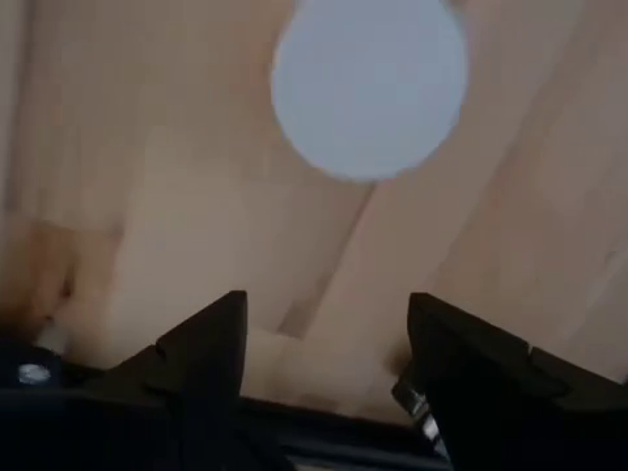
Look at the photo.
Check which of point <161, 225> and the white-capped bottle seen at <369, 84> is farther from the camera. Point <161, 225>
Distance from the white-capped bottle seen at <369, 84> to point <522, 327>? Approx. 18.5 cm
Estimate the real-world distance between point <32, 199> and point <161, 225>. Approx. 4.8 cm
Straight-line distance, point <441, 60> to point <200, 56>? Approx. 8.7 cm
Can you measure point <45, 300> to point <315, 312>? Approx. 11.9 cm
